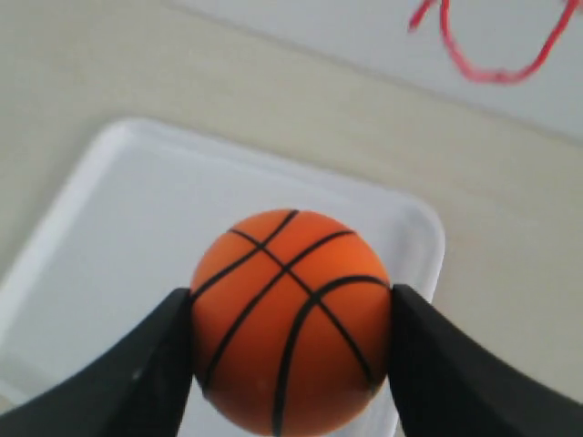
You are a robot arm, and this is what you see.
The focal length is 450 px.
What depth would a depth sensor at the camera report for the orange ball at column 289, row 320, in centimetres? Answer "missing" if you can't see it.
9.5
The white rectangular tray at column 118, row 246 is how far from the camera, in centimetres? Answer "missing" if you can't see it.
29.5
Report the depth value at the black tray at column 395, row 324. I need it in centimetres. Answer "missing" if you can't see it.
missing
